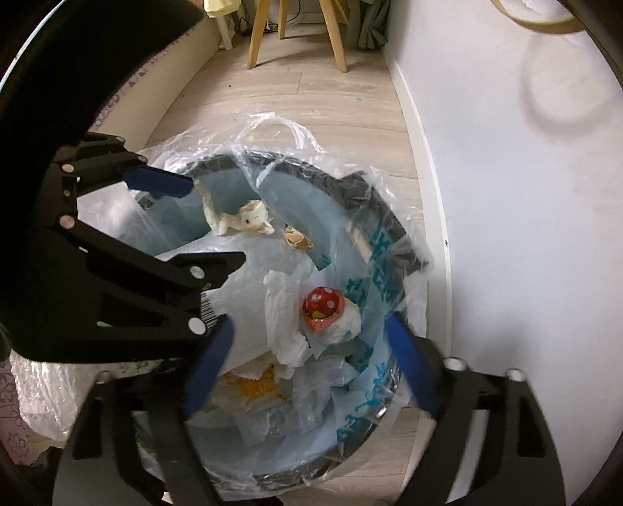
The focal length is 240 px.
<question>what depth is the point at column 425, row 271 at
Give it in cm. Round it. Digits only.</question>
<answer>12</answer>
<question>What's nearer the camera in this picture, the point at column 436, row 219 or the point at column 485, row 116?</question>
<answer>point at column 485, row 116</answer>
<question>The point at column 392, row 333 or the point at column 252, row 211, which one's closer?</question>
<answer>point at column 392, row 333</answer>
